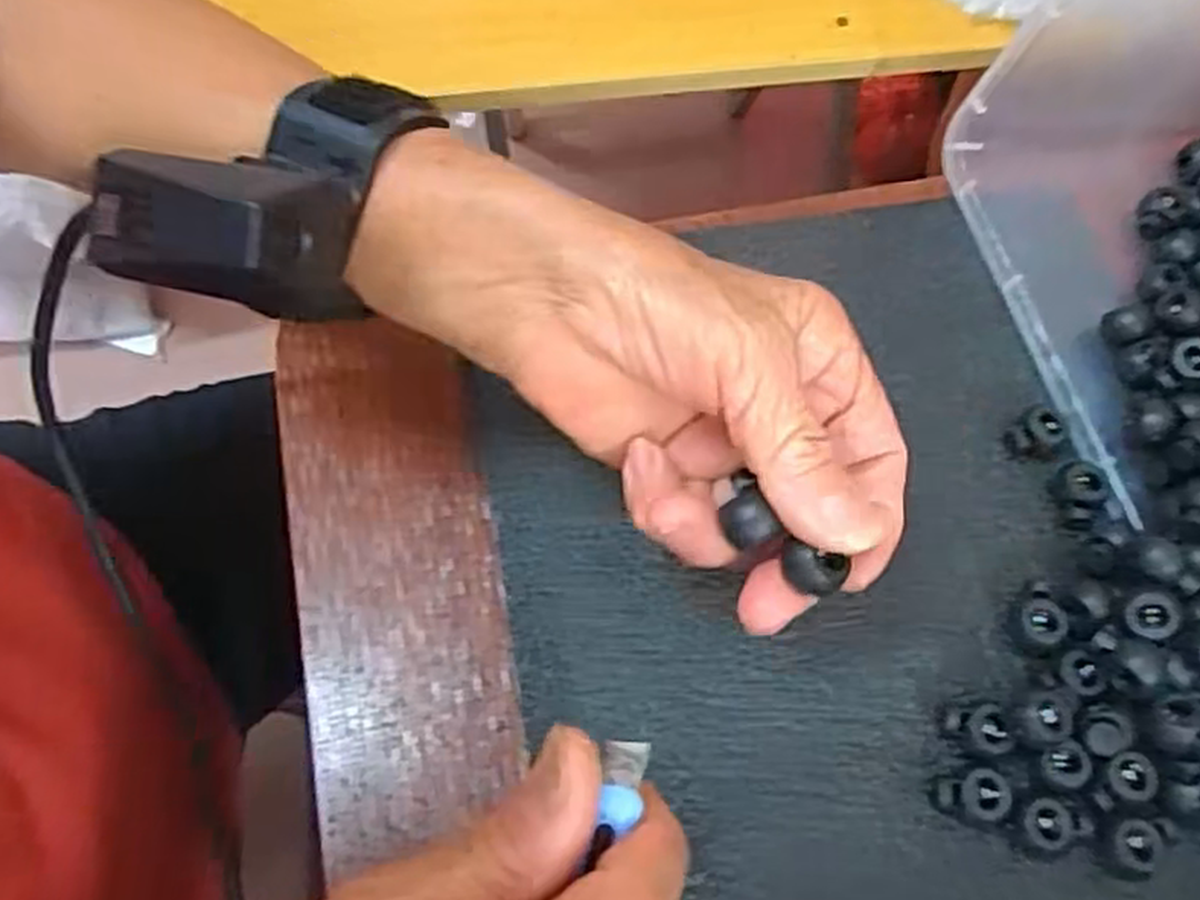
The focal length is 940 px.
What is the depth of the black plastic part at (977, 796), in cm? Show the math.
Edges: (931, 795), (1014, 795)
Real size ≈ 2.4 cm
Apparent size = 1014 - 931 = 83 px
Distance = focal length · real size / apparent size = 940 · 2.4 / 83 = 27.2 cm
